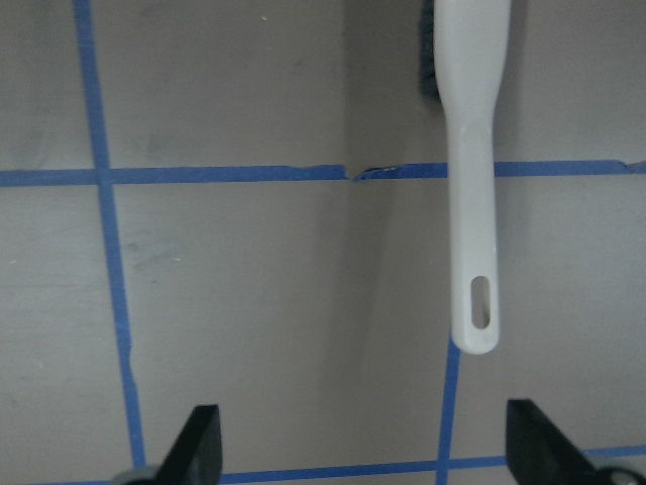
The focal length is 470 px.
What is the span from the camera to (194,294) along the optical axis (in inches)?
12.74

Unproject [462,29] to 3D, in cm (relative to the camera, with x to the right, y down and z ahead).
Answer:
(7.0, -10.8, 23.8)

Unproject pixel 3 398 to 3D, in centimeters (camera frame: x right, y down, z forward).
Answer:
(-23.1, 11.2, 33.4)

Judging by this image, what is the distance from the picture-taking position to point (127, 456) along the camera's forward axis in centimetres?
35.6

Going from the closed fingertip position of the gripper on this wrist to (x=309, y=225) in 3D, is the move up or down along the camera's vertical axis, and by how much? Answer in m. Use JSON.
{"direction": "up", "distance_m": 0.069}

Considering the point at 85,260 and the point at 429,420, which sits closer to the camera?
the point at 85,260

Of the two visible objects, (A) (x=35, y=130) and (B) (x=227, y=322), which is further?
(B) (x=227, y=322)

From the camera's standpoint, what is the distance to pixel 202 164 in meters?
0.299

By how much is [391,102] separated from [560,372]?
246 millimetres

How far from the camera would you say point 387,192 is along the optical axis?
0.313m

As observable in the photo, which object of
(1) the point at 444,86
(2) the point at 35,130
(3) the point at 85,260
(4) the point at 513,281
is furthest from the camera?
(4) the point at 513,281

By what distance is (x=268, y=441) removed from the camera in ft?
1.187

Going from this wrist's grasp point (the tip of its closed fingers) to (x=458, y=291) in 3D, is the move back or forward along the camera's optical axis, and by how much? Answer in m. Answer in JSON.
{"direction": "forward", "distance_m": 0.086}

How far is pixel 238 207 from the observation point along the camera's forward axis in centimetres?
30.9

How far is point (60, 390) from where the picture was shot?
336mm

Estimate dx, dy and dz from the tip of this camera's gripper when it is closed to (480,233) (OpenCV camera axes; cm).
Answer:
(6.8, -6.2, 8.1)

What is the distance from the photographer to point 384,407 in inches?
14.21

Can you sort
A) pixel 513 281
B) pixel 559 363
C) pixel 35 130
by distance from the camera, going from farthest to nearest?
1. pixel 559 363
2. pixel 513 281
3. pixel 35 130

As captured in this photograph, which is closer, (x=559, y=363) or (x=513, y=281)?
(x=513, y=281)

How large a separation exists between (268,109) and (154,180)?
3.37 inches

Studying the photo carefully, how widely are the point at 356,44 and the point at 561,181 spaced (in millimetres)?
166

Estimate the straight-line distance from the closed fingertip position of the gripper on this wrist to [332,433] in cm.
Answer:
22.4

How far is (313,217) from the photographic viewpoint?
31.5cm

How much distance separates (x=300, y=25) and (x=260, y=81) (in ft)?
0.131

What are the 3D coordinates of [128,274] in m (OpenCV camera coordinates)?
(-0.132, 0.021, 0.316)

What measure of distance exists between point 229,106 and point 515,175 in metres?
0.193

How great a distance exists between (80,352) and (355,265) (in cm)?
20.3
